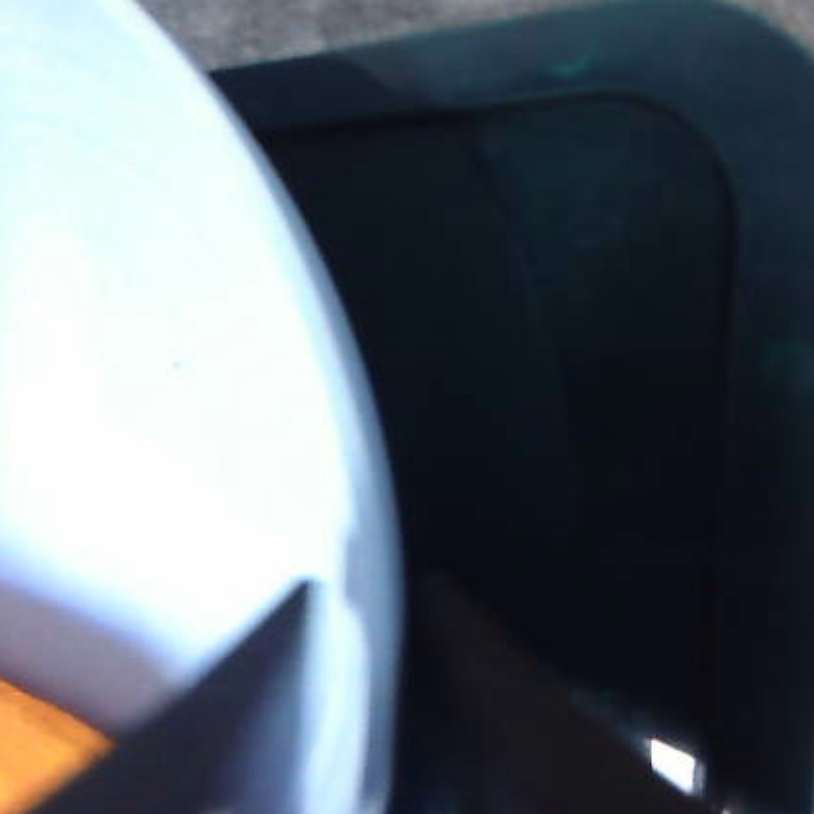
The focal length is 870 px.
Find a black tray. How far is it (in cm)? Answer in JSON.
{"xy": [586, 219], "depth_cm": 10.7}
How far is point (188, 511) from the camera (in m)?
0.147
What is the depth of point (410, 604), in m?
0.125
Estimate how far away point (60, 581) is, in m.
0.165
